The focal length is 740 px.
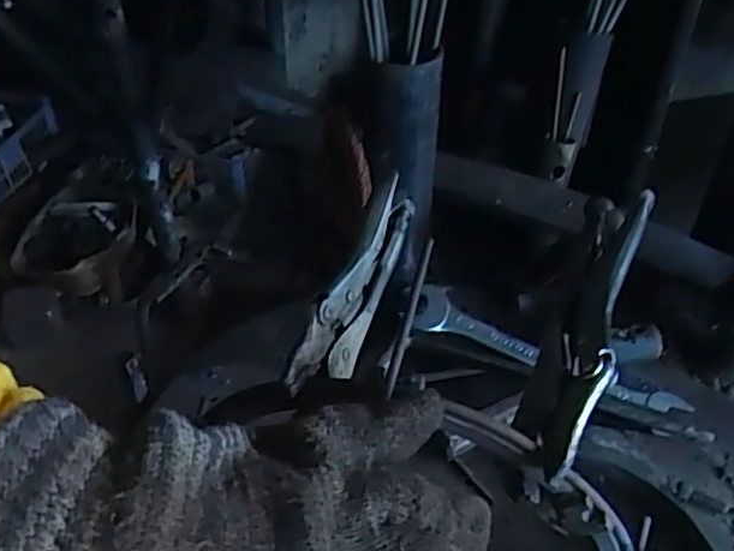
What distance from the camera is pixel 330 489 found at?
10.32 inches

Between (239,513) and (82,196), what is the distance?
1.61 meters

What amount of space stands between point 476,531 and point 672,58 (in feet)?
1.45

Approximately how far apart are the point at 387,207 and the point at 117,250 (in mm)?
1254

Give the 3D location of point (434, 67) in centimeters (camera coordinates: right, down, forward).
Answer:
(4.1, -12.5, 44.8)

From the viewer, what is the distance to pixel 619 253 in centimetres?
41.3

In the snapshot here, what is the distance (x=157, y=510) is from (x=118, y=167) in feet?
5.38

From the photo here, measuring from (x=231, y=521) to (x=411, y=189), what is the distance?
0.952 ft

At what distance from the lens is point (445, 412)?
0.33 m

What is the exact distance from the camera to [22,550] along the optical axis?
0.21 metres

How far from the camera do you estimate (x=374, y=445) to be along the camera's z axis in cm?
29.2

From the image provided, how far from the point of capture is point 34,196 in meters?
1.72

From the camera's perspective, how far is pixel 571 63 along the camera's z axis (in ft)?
1.94

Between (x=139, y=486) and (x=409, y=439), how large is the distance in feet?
0.39

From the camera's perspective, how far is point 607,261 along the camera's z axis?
0.41 metres

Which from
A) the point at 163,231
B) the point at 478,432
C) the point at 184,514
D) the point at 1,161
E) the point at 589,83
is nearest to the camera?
the point at 184,514

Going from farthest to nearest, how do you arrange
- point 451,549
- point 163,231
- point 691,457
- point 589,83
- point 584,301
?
point 163,231 > point 589,83 > point 691,457 > point 584,301 > point 451,549

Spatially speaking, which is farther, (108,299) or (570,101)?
(108,299)

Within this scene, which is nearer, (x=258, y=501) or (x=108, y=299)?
(x=258, y=501)

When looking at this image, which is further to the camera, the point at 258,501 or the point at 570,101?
the point at 570,101

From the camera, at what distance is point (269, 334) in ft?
1.92

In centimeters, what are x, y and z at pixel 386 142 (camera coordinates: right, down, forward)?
(1.2, -8.3, 46.2)

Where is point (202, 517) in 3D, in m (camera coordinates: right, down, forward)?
(-0.051, 0.076, 0.231)
